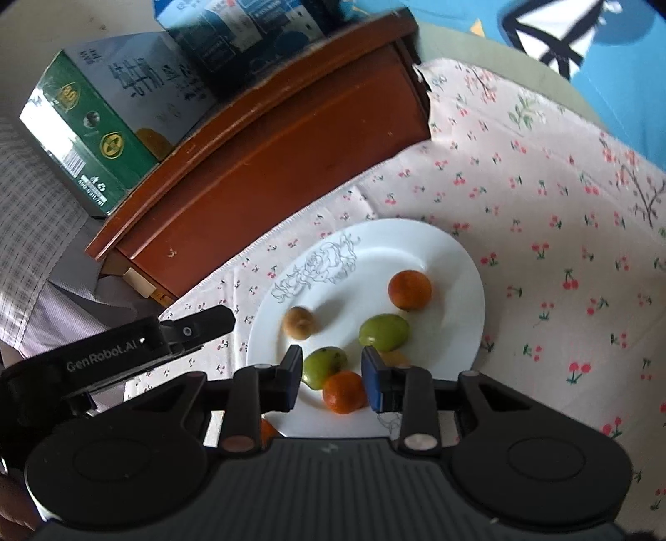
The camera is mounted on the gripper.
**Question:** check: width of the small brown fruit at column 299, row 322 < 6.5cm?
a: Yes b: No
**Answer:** a: Yes

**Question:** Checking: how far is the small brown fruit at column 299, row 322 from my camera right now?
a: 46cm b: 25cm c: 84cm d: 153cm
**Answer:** b: 25cm

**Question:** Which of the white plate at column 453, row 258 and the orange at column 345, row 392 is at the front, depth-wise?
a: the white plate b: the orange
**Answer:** b: the orange

